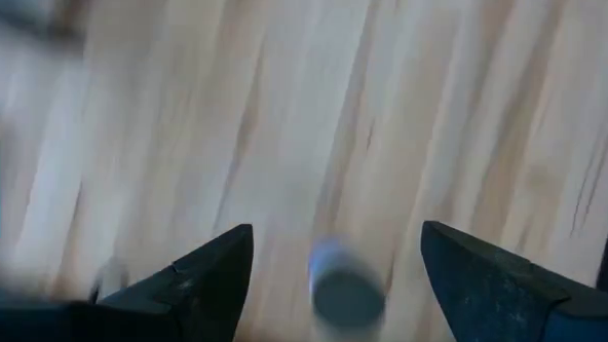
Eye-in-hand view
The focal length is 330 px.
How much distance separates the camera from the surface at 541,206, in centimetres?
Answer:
31.4 cm
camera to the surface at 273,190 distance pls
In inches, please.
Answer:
12.2 in
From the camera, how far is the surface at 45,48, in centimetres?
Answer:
31.0 cm
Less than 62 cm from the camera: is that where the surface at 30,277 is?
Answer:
yes
